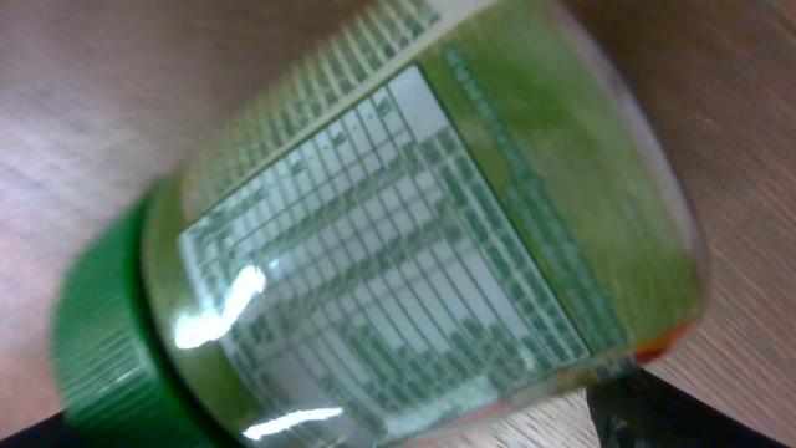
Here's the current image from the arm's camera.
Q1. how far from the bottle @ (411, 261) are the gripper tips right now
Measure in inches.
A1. About 1.8 in

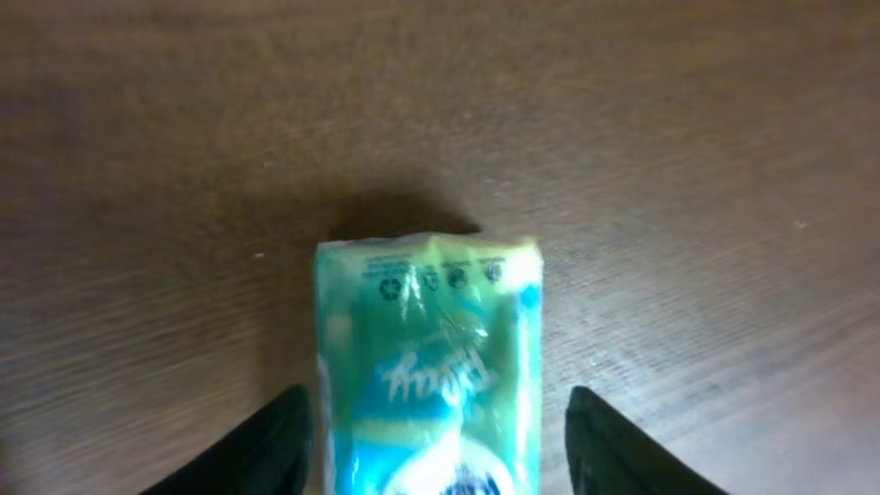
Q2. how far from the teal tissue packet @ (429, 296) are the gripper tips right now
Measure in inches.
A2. About 1.0 in

